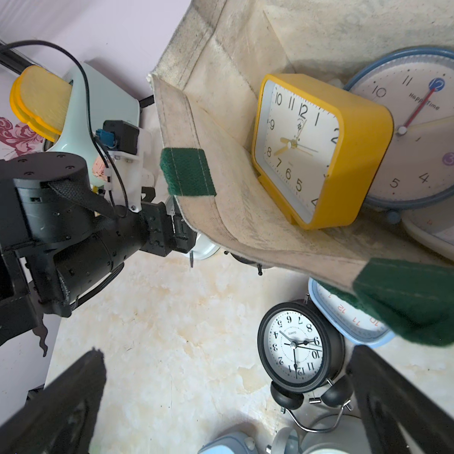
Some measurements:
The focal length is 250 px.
Q: If a caption for this image read 'the blue-rimmed round clock @ column 439, row 95 is on the left, the yellow casing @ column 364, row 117 is on the right', would the caption contain an error?
1: yes 2: no
A: 1
Q: Tapping the yellow clock @ column 324, row 133 on its left side as the camera sees it: will that move the yellow clock @ column 324, row 133 away from the blue-rimmed round clock @ column 439, row 95?
1: yes 2: no
A: 2
Q: To slide the yellow clock @ column 324, row 133 away from the centre of the photo, which side of it should I push, right or left?
1: left 2: right
A: 1
Q: If the robot turned its wrist camera as little as possible so that the yellow casing just slipped out of view, would it turn right or left?
1: left 2: right
A: 1
